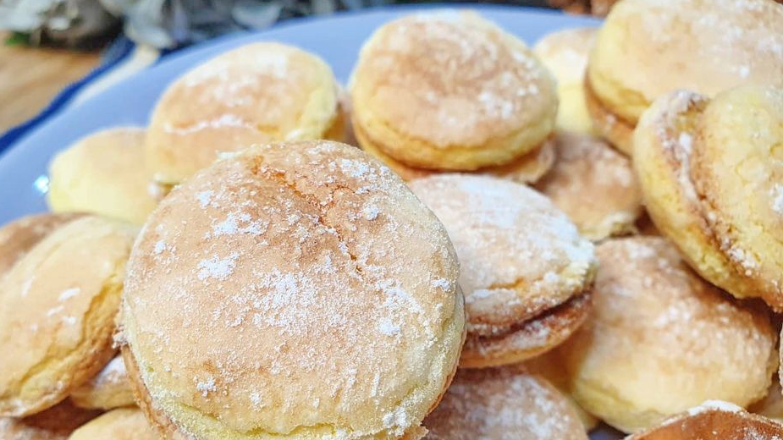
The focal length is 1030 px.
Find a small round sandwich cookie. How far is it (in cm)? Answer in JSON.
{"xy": [295, 310], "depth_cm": 13.1}
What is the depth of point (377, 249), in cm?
13.6
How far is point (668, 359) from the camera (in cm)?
17.3
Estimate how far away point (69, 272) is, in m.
0.16
